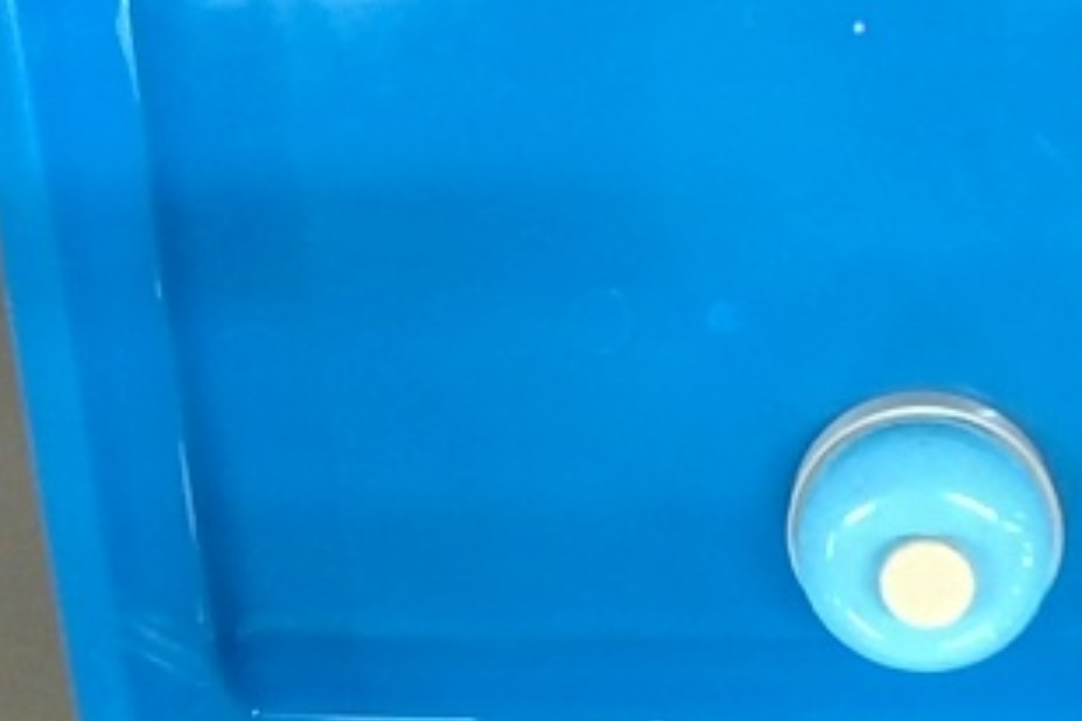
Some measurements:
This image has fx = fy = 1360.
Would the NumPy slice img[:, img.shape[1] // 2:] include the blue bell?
Yes
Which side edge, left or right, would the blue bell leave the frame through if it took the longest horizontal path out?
Left
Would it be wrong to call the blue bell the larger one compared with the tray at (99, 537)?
Yes
